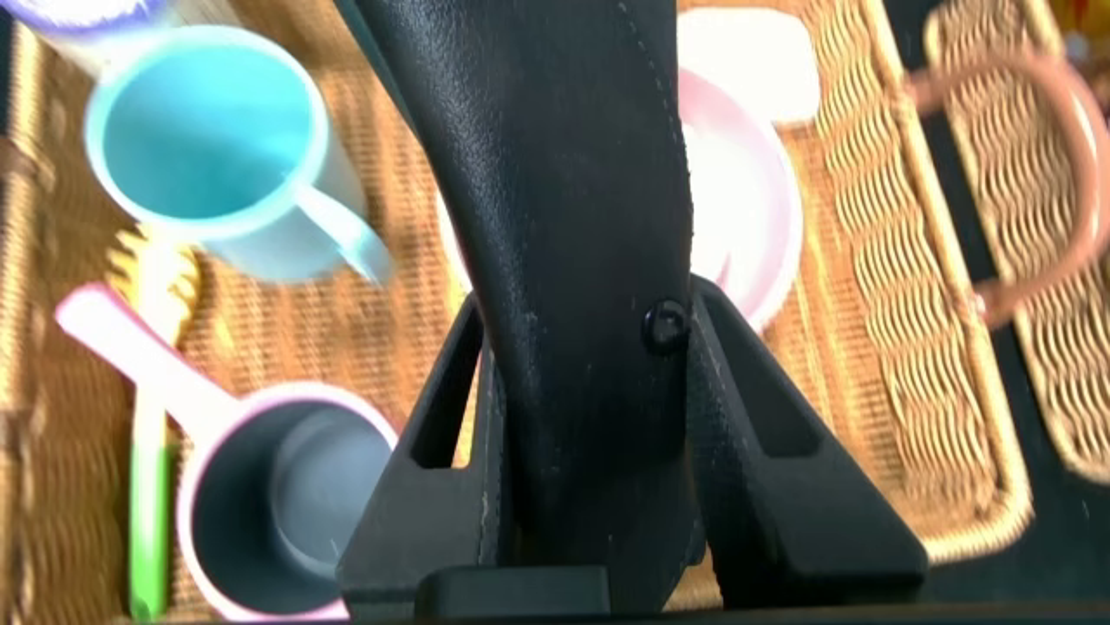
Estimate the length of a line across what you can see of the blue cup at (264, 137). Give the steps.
Actual size ~ 7.7 cm
Opposite edges: (208, 249), (301, 64)
Size in the image = sqrt((301 - 208)**2 + (249 - 64)**2) = 207 px
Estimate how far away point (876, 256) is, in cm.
29.6
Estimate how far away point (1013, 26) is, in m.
0.309
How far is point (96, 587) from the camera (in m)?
0.230
